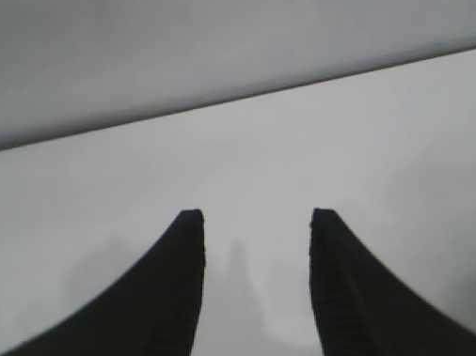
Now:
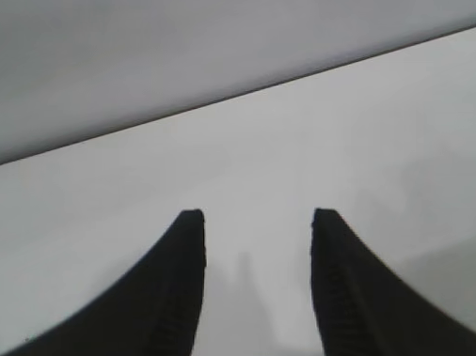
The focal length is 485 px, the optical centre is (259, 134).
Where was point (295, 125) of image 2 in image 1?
[329, 128]
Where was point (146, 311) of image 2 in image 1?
on the gripper
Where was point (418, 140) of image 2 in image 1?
[459, 154]
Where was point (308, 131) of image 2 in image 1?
[342, 136]
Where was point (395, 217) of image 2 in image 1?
[431, 236]
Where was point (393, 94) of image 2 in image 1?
[435, 103]
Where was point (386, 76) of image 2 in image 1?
[427, 83]
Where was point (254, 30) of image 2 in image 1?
[297, 22]
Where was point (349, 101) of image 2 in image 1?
[387, 107]
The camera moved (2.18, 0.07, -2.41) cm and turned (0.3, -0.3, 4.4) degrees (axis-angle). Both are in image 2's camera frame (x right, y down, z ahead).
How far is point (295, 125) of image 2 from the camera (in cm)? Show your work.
Match in image 1: (329, 128)
Lens distortion: small
Without the rotation = (329, 128) rotated by (-0.3, 0.3, -4.4) degrees = (331, 125)
Disparity in x = 331 - 295 = 36 px
Pixels from centre = 331 - 259 = 72 px
Depth = (focal length × move right - pixels from centre × move ahead) / disparity = (485 × 2.18 - 72 × (-2.41)) / 36 = (1057.3 - (-173.52)) / 36 = 1230.82 / 36 = 34.2 cm
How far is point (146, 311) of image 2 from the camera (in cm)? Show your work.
Match in image 1: it moves with the camera, so can't triangulate
Estimated depth ≈ 7.6 cm
